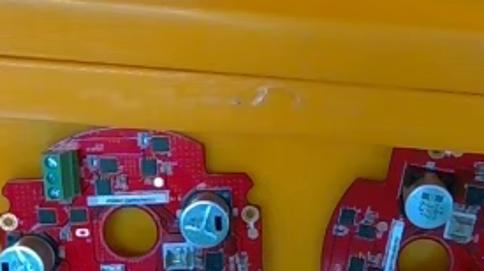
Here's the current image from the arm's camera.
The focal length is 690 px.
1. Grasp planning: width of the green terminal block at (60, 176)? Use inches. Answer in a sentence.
Side to side, the width of the green terminal block at (60, 176) is about 0.4 inches.
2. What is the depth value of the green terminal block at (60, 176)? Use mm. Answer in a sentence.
Relative to the camera, the green terminal block at (60, 176) sits at a depth of 229 millimeters.
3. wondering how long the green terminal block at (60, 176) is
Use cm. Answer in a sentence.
The longest measurement of the green terminal block at (60, 176) is around 1.6 centimeters.
